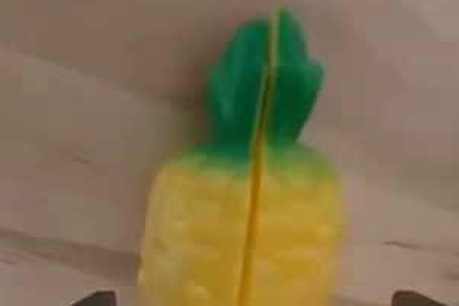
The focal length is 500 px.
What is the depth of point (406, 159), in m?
0.152
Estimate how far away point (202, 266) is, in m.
0.107
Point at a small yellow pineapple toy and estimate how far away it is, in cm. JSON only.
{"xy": [244, 208], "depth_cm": 10.4}
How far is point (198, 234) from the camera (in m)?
0.106
